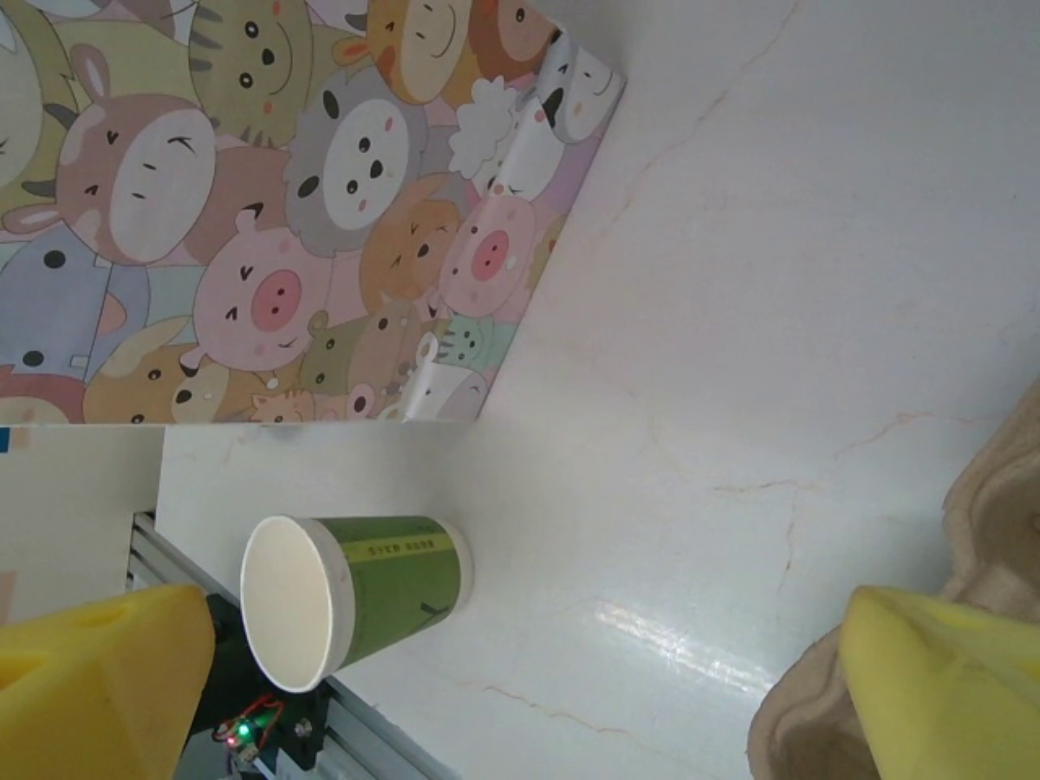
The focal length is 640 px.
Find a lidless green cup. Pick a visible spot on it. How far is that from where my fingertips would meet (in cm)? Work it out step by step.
Where the fingertips would meet: pixel (525, 618), depth: about 9.4 cm
Lidless green cup: pixel (337, 589), depth: about 30.1 cm
Ahead = object depth - fingertip depth = 30.1 - 9.4 = 20.7 cm
Right of the fingertips: about -8.6 cm
Down from the fingertips: about 6.1 cm
Straight-line distance = sqrt(ahead^2 + right^2 + down^2) = sqrt(20.7^2 + (-8.6)^2 + 6.1^2) = 23.2 cm
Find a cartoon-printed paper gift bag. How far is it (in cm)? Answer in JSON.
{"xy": [283, 210], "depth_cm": 23.8}
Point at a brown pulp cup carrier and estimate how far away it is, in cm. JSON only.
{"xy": [806, 735], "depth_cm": 23.1}
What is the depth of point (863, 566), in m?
0.251
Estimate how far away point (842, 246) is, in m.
0.261
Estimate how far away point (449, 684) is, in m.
0.398
